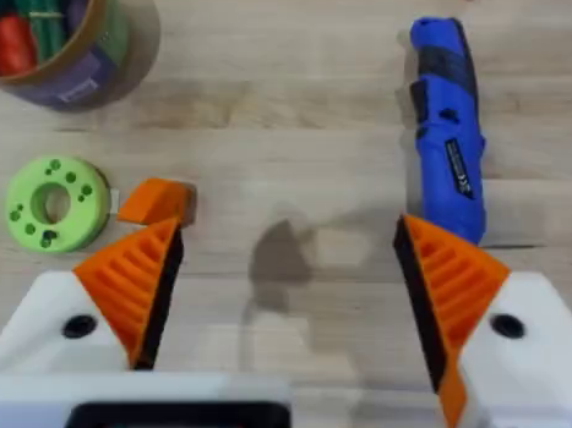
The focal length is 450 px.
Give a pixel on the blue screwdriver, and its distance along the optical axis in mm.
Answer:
(448, 147), 352 mm

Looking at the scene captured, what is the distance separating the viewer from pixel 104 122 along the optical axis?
1.372 ft

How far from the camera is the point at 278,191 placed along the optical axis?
1.314 feet

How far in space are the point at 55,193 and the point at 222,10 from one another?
9.14 inches

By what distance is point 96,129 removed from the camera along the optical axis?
0.418m

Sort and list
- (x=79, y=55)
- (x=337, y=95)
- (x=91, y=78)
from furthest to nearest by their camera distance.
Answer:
(x=337, y=95), (x=91, y=78), (x=79, y=55)

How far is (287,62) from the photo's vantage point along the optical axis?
1.352 ft

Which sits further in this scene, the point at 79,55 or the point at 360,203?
the point at 360,203

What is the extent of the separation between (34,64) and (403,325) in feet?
1.246

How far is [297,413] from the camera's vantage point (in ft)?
1.255

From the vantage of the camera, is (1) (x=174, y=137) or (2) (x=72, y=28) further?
(1) (x=174, y=137)

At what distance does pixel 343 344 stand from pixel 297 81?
0.238 metres

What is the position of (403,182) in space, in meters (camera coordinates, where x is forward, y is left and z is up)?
(0.394, -0.103, 0.028)

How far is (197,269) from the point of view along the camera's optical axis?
399 millimetres

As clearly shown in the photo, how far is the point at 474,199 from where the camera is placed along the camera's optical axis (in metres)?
0.346

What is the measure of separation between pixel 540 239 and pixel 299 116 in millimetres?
233

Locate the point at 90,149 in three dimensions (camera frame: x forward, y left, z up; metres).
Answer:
(0.416, 0.183, 0.060)

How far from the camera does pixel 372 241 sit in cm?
39.1
